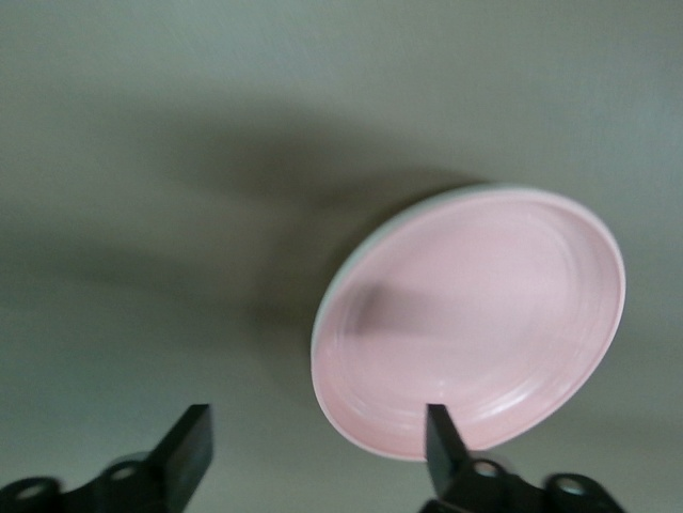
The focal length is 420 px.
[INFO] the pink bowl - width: 20.3 centimeters
